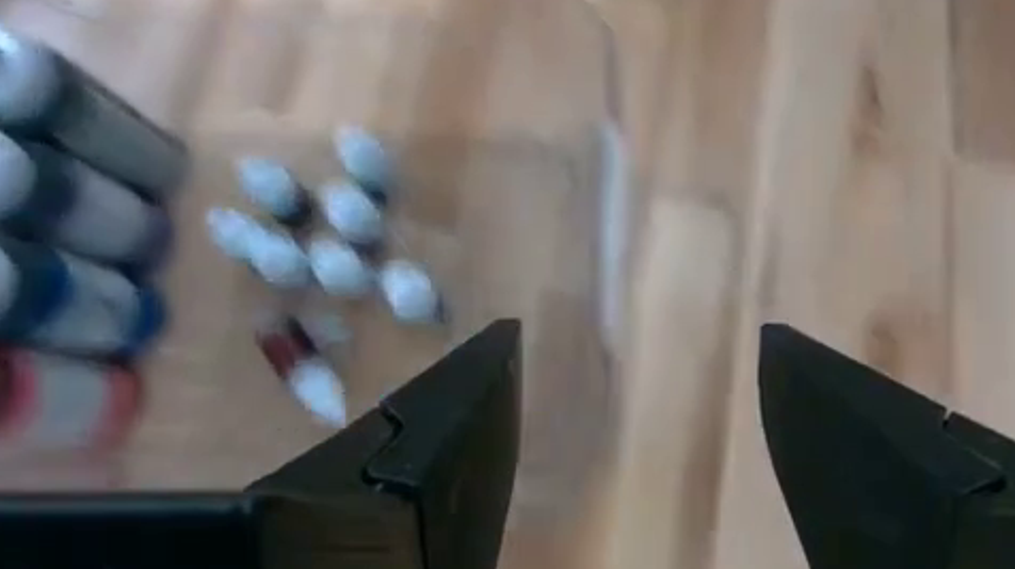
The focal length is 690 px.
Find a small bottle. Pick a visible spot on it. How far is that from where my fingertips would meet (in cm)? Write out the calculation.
Where the fingertips would meet: pixel (653, 359), depth ≈ 11.0 cm
Small bottle: pixel (13, 186), depth ≈ 22.6 cm
Forward = object depth − fingertip depth = 22.6 − 11.0 = 11.6 cm
Right of the fingertips ≈ -20.1 cm
Down from the fingertips ≈ -3.6 cm
Total distance = √(forward² + right² + down²) = √(11.6² + (-20.1)² + (-3.6)²) = 23.5 cm
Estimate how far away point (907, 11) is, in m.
0.348
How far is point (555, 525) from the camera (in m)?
0.280
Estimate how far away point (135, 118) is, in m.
0.284
